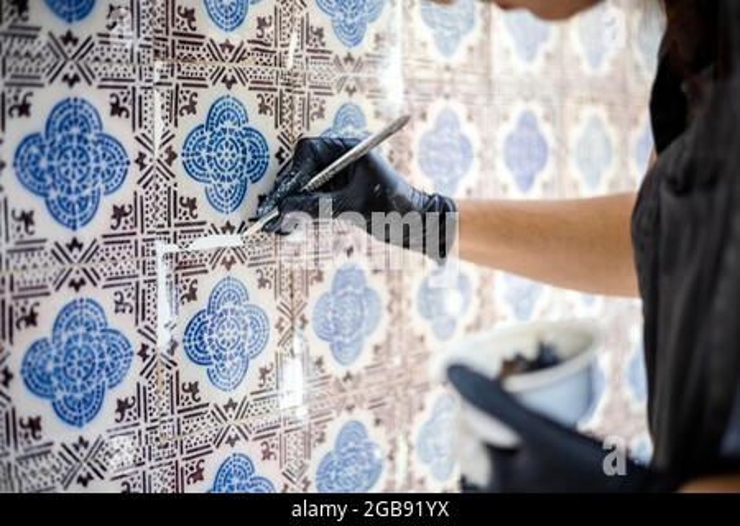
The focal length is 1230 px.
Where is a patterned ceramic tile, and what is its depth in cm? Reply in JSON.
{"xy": [226, 337], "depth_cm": 95.5}
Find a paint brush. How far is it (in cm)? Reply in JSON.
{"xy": [337, 166], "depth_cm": 95.2}
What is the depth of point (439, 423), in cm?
112.9
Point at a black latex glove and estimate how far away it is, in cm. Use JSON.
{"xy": [546, 449], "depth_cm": 84.8}
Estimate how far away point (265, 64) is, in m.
0.957
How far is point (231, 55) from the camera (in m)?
0.935
